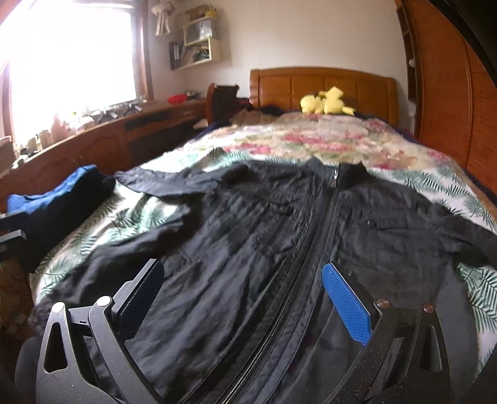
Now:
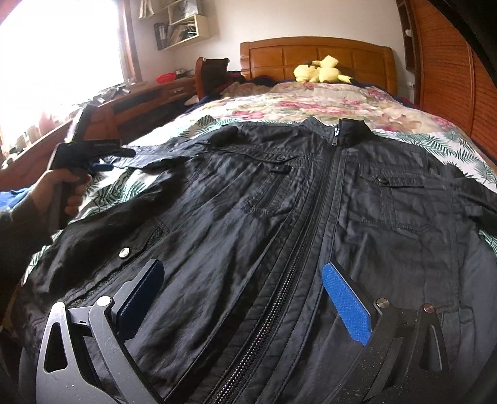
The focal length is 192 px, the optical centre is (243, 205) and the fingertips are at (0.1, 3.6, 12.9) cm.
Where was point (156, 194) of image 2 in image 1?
[179, 227]
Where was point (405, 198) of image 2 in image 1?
[389, 239]
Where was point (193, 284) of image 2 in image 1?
[217, 305]
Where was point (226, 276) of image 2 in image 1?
[242, 299]
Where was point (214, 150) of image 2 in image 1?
[227, 188]
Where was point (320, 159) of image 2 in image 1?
[319, 201]
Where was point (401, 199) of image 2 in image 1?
[385, 240]
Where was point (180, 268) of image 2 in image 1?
[204, 292]
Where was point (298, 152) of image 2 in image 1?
[300, 194]
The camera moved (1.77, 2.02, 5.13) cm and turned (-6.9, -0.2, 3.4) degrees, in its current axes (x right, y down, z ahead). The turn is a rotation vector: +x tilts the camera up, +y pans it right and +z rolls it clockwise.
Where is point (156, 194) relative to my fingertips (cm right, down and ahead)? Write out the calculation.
Match in image 1: (179, 227)
Lens distortion: too large to triangulate
Depth by eye ≈ 24.7 cm
Right of the camera ≈ -12.0 cm
Down from the camera ≈ -1.6 cm
Offset = (right, down, depth) − fingertips = (-12.0, -1.6, 24.7) − (0.1, 3.6, 12.9) = (-12.1, -5.2, 11.8) cm
If I closed now, would that point be between the fingertips? no
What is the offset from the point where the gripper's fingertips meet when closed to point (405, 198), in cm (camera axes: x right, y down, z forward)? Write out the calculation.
Match in image 1: (389, 239)
Lens distortion: too large to triangulate
Depth by eye ≈ 18.5 cm
Right of the camera ≈ 21.5 cm
Down from the camera ≈ -1.0 cm
Offset = (right, down, depth) − fingertips = (21.5, -1.0, 18.5) − (0.1, 3.6, 12.9) = (21.4, -4.6, 5.6) cm
If I closed now, would that point be between the fingertips? no
